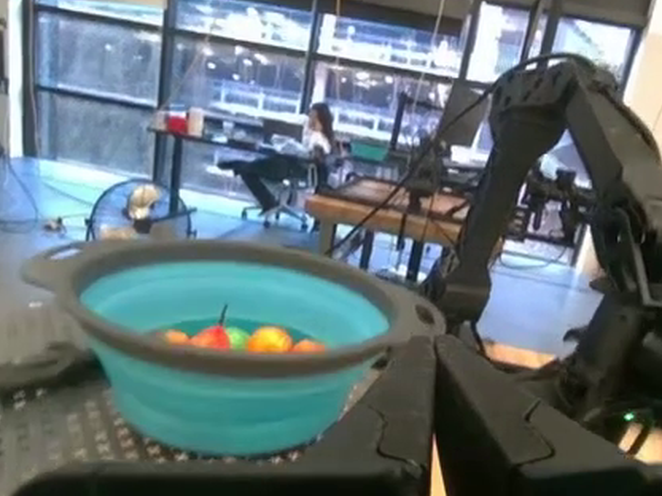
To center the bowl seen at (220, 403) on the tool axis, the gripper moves 94 mm left and 92 mm down.
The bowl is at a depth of 251 mm.
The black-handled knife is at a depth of 324 mm.
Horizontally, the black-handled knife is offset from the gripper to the left.
